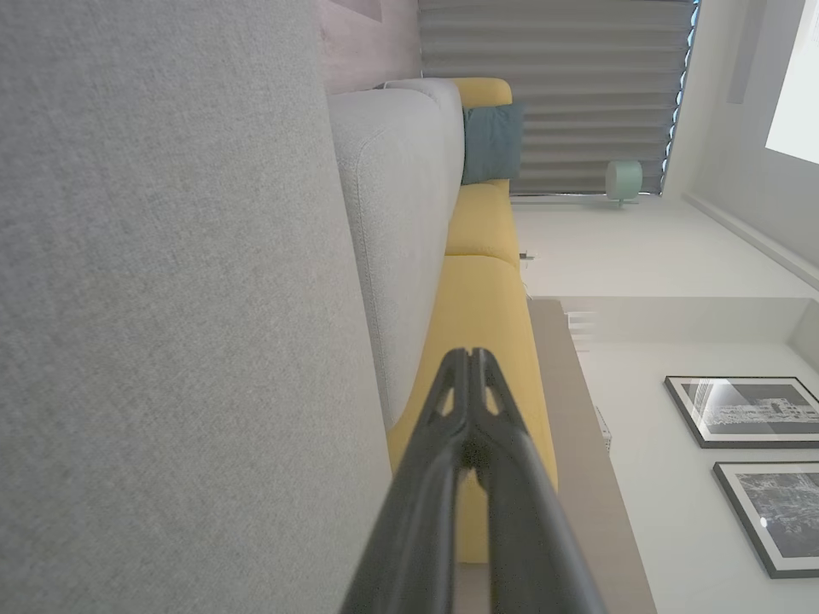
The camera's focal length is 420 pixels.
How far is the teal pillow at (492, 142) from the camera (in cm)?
252.6
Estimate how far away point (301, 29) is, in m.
0.31
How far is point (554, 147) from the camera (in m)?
3.56
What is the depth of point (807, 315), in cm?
208.5
